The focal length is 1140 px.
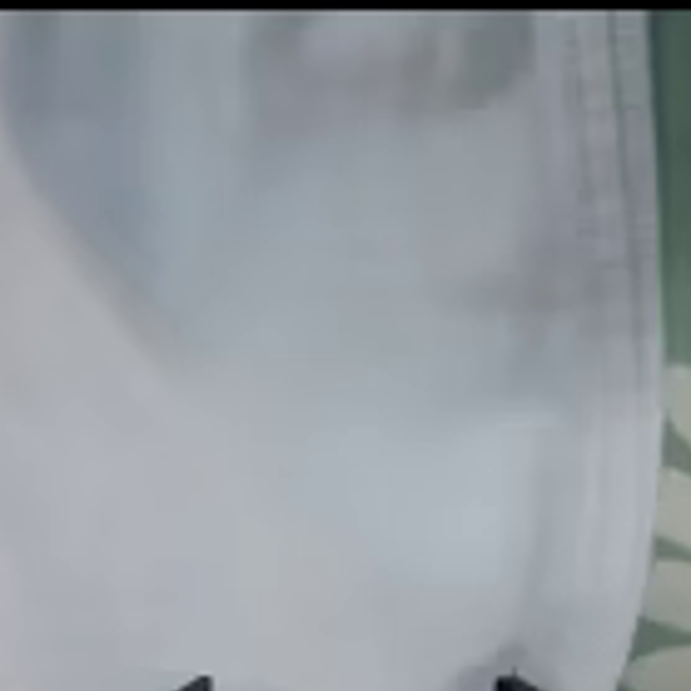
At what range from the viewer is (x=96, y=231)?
0.210 meters

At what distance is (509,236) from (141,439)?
0.094 meters

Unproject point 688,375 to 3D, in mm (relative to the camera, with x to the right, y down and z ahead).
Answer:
(51, 4, 169)

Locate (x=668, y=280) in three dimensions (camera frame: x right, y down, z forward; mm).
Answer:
(46, -9, 164)

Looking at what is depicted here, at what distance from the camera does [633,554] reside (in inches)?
7.35

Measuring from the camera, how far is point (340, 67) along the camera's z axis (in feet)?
0.572

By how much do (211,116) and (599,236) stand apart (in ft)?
0.214

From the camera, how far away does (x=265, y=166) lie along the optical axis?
188 mm

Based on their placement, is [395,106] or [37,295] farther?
[37,295]

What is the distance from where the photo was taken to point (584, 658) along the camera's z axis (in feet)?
0.660

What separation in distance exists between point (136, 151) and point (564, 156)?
0.074m

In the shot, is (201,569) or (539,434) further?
(201,569)

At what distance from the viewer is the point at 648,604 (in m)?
0.189

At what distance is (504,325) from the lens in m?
0.180

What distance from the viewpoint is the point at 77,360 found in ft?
0.748

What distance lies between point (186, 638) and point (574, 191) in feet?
0.457

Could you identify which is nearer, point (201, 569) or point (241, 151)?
point (241, 151)

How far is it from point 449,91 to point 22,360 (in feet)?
0.369

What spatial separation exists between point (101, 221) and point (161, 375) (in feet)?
0.101

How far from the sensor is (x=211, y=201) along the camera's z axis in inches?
7.71

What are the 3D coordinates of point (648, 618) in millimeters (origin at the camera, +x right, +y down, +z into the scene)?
(52, 47, 191)
